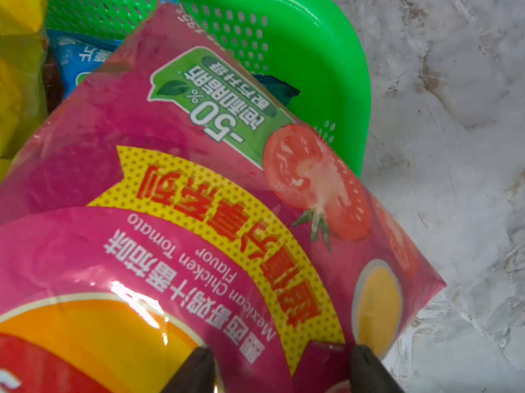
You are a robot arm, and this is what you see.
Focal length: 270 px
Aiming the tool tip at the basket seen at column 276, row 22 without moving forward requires 0.5 cm left and 10.6 cm up.
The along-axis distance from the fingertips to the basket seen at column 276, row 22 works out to 13.4 cm.
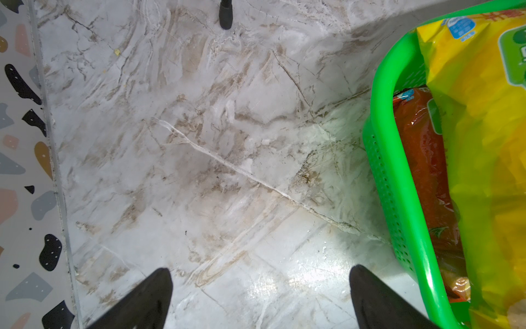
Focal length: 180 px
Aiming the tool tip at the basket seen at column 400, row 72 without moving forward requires 11.5 cm right and 8.7 cm up.
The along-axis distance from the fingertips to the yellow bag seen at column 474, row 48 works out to 8.0 cm.
